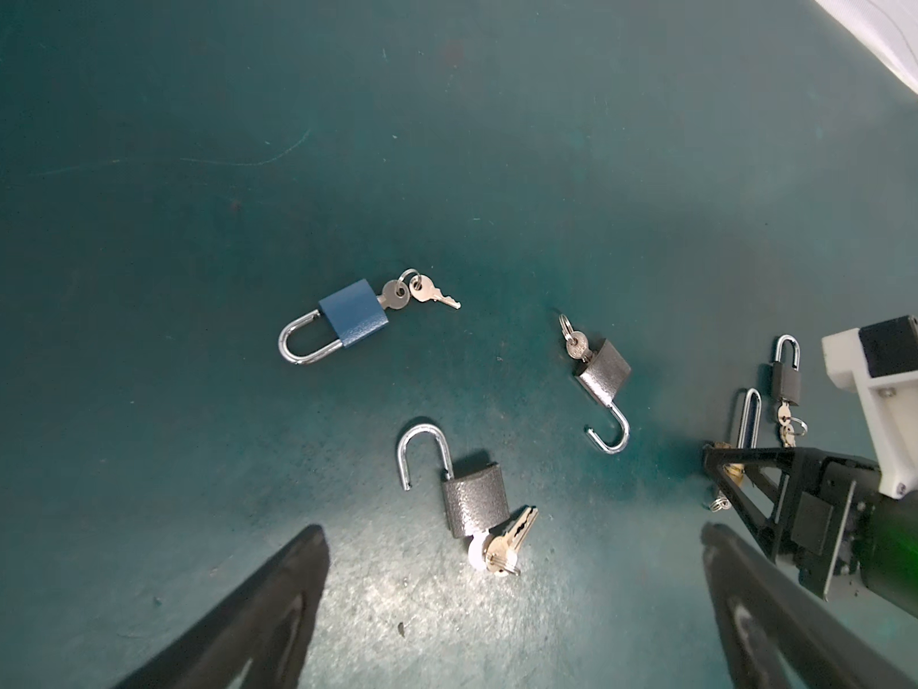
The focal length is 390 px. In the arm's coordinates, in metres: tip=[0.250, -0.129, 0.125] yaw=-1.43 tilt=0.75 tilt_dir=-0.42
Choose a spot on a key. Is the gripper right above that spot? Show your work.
Key: at (422, 285)
Where the gripper would land: (408, 469)
Offset right in the image ≈ 0.004 m
Offset up in the image ≈ 0.091 m
Image right, in the arm's axes = (cos(yaw), sin(yaw)) = (cos(-1.43), sin(-1.43)) = (0.140, -0.990)
Image up, in the arm's axes = (-sin(yaw), cos(yaw)) = (0.990, 0.140)
Move = offset right * image right + offset up * image up = 0.004 * (0.140, -0.990) + 0.091 * (0.990, 0.140) = (0.091, 0.009) m
New position = tip + move = (0.250, -0.129) + (0.091, 0.009) = (0.341, -0.120) m
Distance to move = sqrt(0.091^2 + 0.009^2) = 0.091 m
Lined up (within 0.02 m)? 0.091 >= 0.02, so no
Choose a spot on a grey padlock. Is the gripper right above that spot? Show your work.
Grey padlock: at (785, 374)
Where the gripper would land: (408, 469)
Offset right in the image ≈ 0.320 m
Offset up in the image ≈ 0.051 m
Image right, in the arm's axes = (cos(yaw), sin(yaw)) = (cos(-1.43), sin(-1.43)) = (0.140, -0.990)
Image up, in the arm's axes = (-sin(yaw), cos(yaw)) = (0.990, 0.140)
Move = offset right * image right + offset up * image up = 0.320 * (0.140, -0.990) + 0.051 * (0.990, 0.140) = (0.095, -0.310) m
New position = tip + move = (0.250, -0.129) + (0.095, -0.310) = (0.345, -0.439) m
Distance to move = sqrt(0.095^2 + (-0.310)^2) = 0.324 m
Lined up (within 0.02 m)? 0.324 >= 0.02, so no
